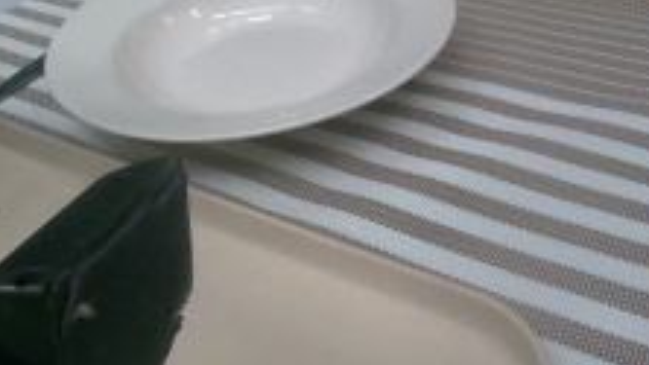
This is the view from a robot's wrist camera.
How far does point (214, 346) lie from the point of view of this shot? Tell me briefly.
The camera depth at point (214, 346) is 22.8 cm.
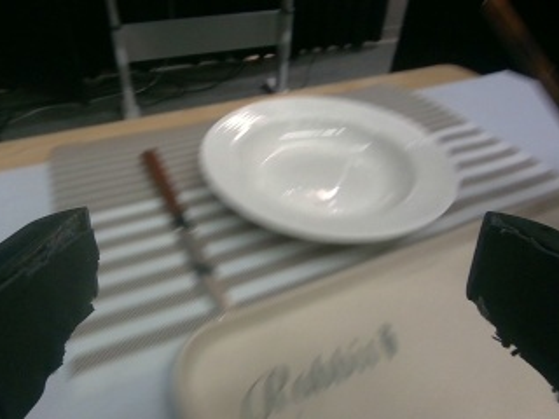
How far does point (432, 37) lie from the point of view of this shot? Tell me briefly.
The camera depth at point (432, 37) is 134.4 cm.
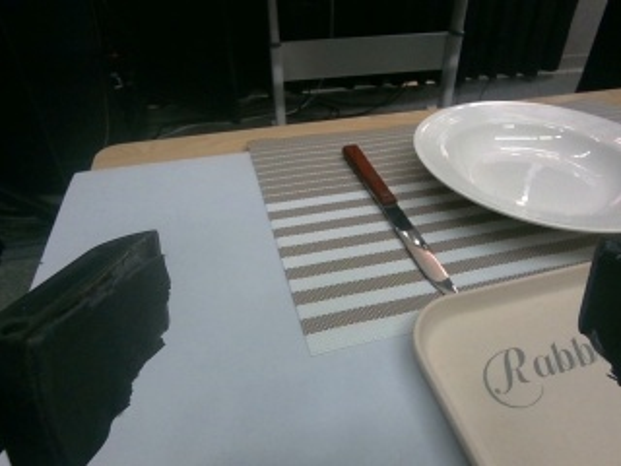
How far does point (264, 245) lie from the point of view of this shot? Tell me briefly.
The camera depth at point (264, 245) is 30.2 cm.
